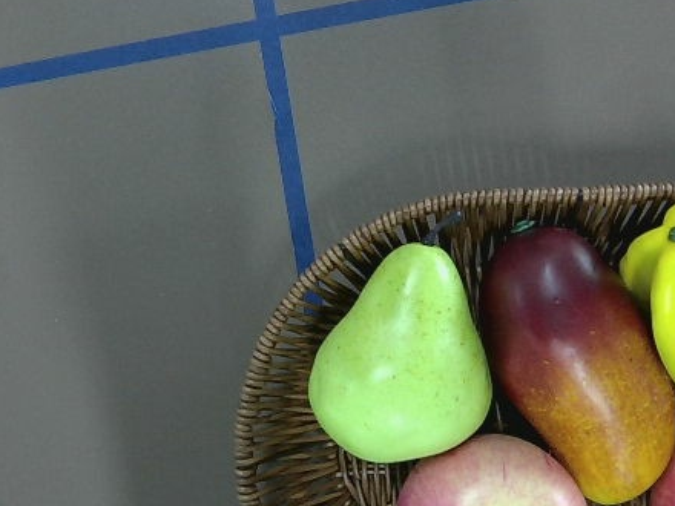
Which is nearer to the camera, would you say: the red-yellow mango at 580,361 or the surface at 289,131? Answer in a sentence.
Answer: Comparing how far the red-yellow mango at 580,361 and the surface at 289,131 are from the camera, the nearer is the red-yellow mango at 580,361.
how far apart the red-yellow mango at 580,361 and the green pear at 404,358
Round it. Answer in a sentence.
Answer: The distance separating the red-yellow mango at 580,361 and the green pear at 404,358 is roughly 0.07 m.
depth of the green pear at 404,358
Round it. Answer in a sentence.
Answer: From the lens, the green pear at 404,358 is about 0.28 m away.
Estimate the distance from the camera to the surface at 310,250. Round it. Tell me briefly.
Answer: The depth of the surface at 310,250 is 0.35 m.
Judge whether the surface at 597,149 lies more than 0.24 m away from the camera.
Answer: yes
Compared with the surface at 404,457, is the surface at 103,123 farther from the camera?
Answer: yes
